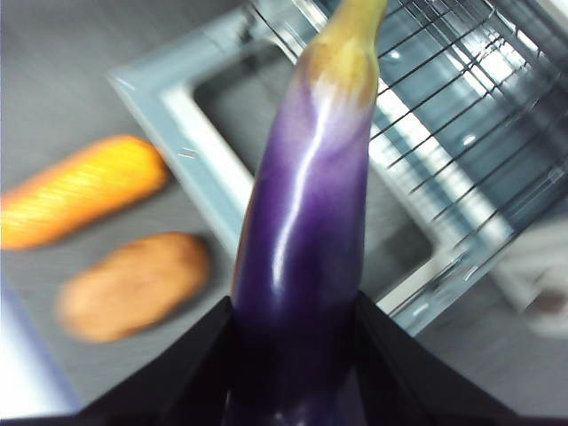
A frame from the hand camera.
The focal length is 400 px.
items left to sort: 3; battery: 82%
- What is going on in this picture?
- A dark gripper holds a shiny purple eggplant up close to the camera, with a carrot, a potato and a wire rack on the grey surface behind it.
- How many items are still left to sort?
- There are 3 items left to sort.
- The spot at pixel (398, 399) vs the spot at pixel (215, 32): is the first one nearer the camera?
- Yes.
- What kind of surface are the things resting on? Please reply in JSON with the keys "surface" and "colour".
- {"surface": "tabletop", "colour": "dark grey"}
- Measure the straight-line distance from the eggplant near (306, 223) to the spot at pixel (304, 406). Give it in cm.
- 4.2 cm.
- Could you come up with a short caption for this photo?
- Eggplant in the gripper's grasp
